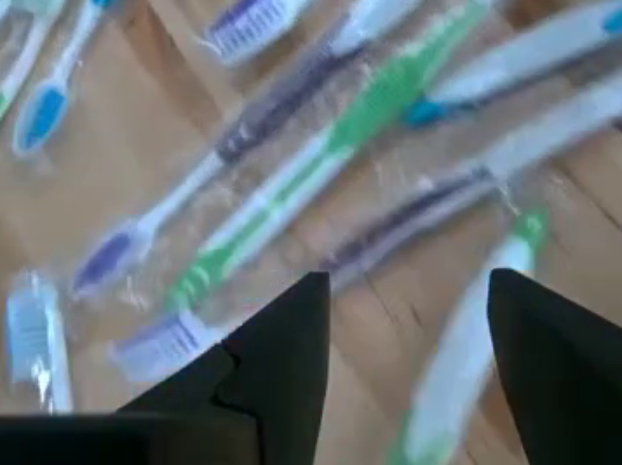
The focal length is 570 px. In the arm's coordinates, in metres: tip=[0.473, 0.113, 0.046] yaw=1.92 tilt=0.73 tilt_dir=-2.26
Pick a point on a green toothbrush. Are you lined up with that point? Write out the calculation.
Green toothbrush: pixel (445, 359)
Going straight down, the gripper lands at: (474, 300)
Gap right in the picture ≈ -0.008 m
Gap up in the picture ≈ -0.014 m
Picture right, in the arm's axes = (cos(yaw), sin(yaw)) = (cos(1.92), sin(1.92)) = (-0.342, 0.940)
Picture up, in the arm's axes = (-sin(yaw), cos(yaw)) = (-0.940, -0.342)
Move = gap right * picture right + gap up * picture up = -0.008 * (-0.342, 0.940) + (-0.014) * (-0.940, -0.342) = (0.016, -0.003) m
Goal = tip + move = (0.473, 0.113) + (0.016, -0.003) = (0.489, 0.110) m
Length of the move = sqrt(0.016^2 + (-0.003)^2) = 0.016 m
Lined up (within 0.02 m)? 0.016 < 0.02, so yes
